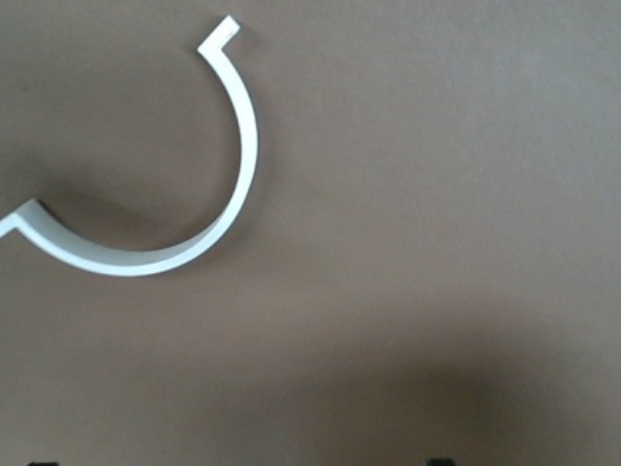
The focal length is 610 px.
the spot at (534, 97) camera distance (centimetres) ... 36.6
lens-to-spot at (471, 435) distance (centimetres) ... 43.4
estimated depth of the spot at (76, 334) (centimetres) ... 40.4
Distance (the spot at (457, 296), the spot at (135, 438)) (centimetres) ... 24.6
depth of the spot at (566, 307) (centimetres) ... 40.7
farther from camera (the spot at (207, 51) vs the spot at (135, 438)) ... spot at (135, 438)
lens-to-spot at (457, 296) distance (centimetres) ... 40.3
